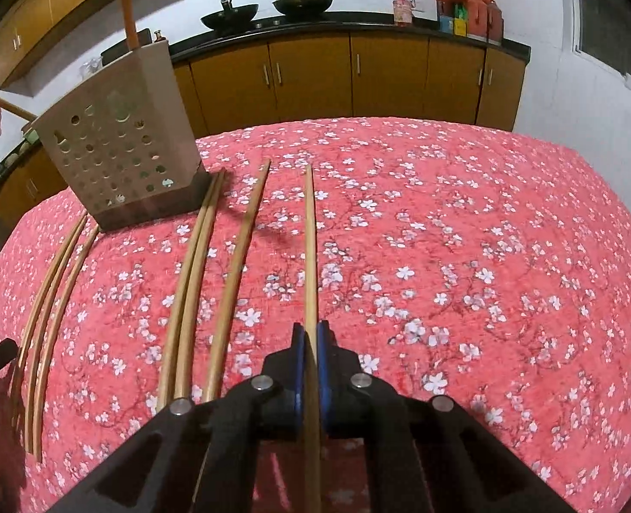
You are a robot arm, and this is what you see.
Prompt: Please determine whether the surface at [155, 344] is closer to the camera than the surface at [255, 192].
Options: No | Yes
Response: Yes

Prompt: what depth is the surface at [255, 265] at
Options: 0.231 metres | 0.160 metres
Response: 0.160 metres

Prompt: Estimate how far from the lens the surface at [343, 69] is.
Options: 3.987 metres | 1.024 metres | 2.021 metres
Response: 1.024 metres

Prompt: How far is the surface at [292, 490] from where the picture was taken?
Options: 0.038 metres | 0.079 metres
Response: 0.079 metres

